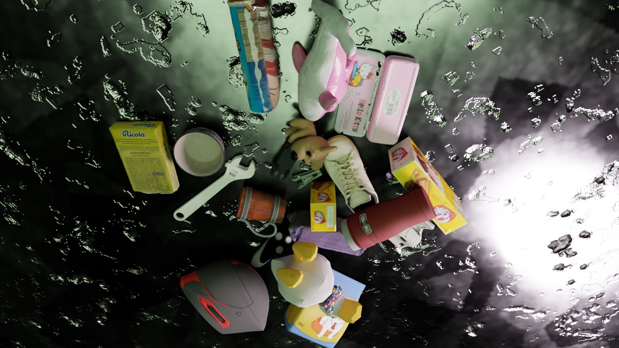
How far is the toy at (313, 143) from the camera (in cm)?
99.4
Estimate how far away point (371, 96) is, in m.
0.958
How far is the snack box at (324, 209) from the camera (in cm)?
108.5
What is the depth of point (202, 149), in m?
1.001
